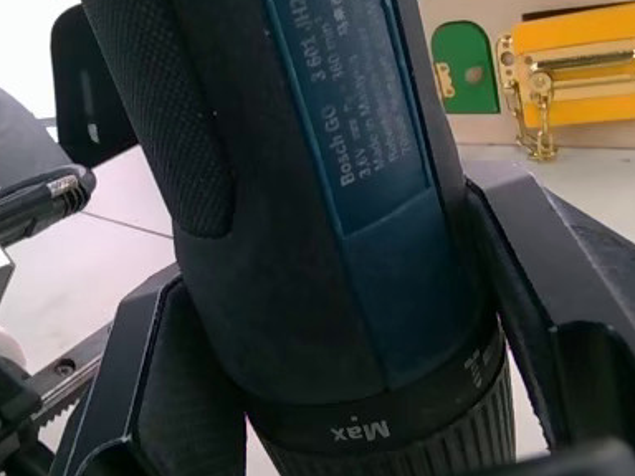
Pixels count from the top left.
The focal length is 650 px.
The difference in camera distance, the point at 536,141 minus the point at 344,144, is 376 mm.
